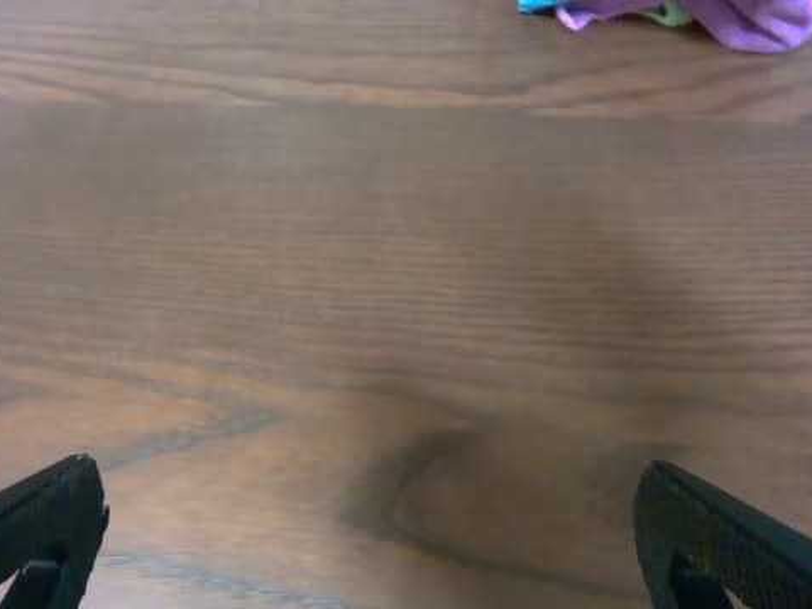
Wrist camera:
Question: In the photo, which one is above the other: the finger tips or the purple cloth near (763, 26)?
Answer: The purple cloth near (763, 26)

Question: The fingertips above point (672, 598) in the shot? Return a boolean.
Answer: True

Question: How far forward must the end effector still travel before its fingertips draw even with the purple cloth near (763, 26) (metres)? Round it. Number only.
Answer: 0.26

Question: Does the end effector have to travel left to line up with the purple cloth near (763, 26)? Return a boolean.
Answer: False

